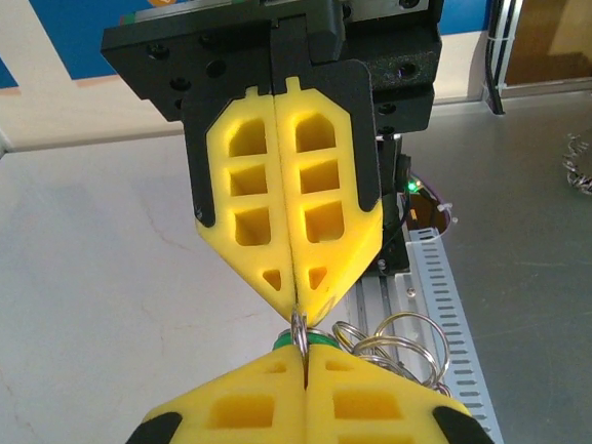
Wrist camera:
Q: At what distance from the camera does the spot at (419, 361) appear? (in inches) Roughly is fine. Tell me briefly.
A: The camera is separated from the spot at (419, 361) by 16 inches.
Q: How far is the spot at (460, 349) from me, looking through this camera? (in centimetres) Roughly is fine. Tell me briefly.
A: Seen from the camera, the spot at (460, 349) lies at a depth of 42 centimetres.
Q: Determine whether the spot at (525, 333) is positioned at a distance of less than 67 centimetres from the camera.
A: yes
